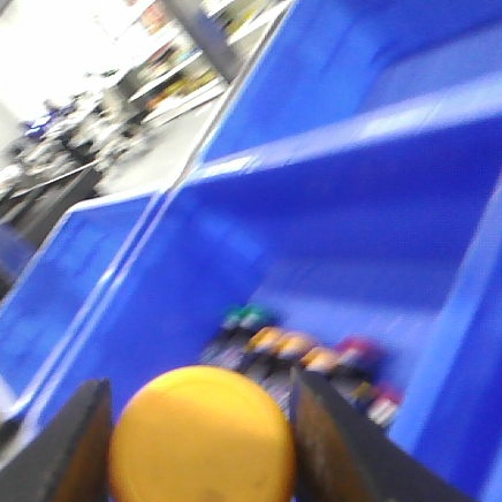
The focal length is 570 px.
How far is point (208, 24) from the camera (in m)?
1.239
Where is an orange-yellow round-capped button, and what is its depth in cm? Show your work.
Location: (202, 455)
Endpoints: (109, 459), (294, 459)
Size in pixels = 294 - 109 = 185 px
Physical size ~ 3.5 cm
Depth = focal length * physical size / size in pixels = 570 * 3.5 / 185 = 10.8 cm
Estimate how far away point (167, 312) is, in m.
0.645
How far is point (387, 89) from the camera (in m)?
0.762
